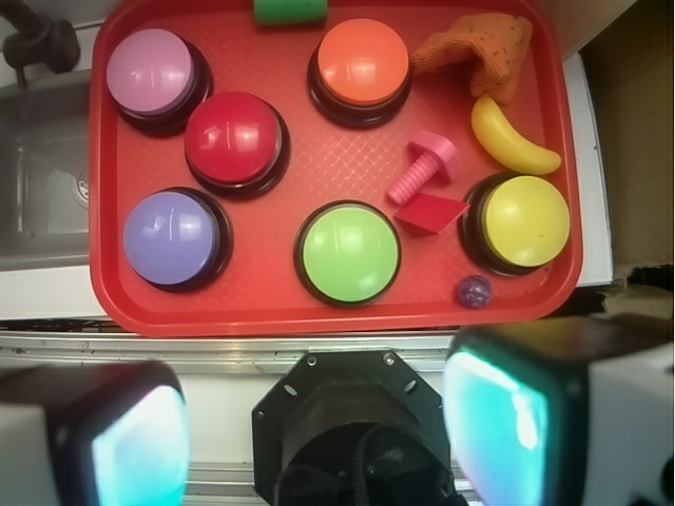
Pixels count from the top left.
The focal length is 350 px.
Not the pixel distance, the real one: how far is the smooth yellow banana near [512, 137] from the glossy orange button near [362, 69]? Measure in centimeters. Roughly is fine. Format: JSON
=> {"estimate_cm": 13}
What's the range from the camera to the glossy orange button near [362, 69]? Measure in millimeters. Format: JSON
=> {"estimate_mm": 262}
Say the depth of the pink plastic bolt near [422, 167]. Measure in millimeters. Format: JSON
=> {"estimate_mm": 272}
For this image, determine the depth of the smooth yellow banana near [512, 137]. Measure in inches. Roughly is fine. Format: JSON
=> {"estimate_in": 11}
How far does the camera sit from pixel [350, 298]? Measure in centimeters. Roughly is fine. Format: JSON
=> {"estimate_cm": 26}
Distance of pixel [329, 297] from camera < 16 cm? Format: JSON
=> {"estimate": false}
